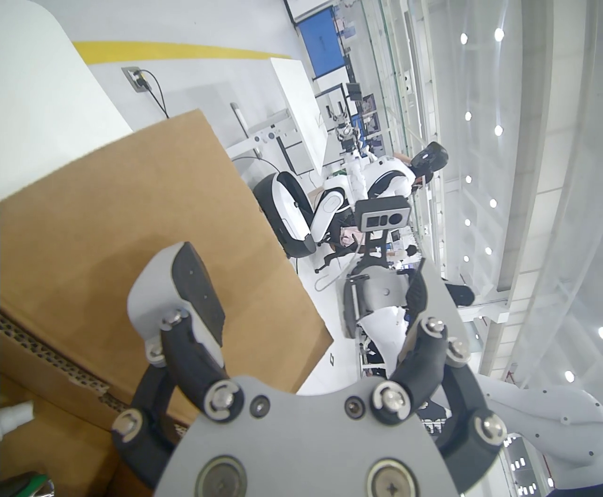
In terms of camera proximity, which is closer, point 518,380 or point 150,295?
point 150,295

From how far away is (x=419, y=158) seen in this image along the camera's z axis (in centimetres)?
153.7

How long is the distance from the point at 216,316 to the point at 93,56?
1.58m

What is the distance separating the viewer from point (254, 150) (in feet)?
6.80

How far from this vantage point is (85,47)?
0.91 metres

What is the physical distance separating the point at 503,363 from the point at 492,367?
31.5 centimetres

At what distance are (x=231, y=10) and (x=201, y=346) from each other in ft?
11.93

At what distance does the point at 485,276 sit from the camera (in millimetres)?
6663

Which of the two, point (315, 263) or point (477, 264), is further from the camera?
point (477, 264)

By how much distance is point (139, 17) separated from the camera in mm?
1208

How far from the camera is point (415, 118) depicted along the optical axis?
5.93 meters

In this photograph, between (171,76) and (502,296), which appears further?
(502,296)

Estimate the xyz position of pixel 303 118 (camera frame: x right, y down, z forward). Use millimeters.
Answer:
(-23, -756, 1292)

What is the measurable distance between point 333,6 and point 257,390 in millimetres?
7150

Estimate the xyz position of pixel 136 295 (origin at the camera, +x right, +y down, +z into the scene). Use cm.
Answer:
(-6.2, 1.7, 7.9)

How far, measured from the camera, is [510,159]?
5.02m

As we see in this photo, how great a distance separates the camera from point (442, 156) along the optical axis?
1.48 metres

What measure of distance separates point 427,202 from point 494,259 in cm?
244.2

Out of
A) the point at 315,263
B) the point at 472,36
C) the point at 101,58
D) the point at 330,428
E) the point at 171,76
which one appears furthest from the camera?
the point at 472,36

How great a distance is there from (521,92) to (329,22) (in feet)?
15.38

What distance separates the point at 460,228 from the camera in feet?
22.41

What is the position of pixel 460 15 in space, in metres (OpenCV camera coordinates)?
(3.616, -5.497, 4.676)

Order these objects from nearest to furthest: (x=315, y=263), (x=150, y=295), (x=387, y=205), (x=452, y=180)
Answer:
1. (x=150, y=295)
2. (x=387, y=205)
3. (x=315, y=263)
4. (x=452, y=180)
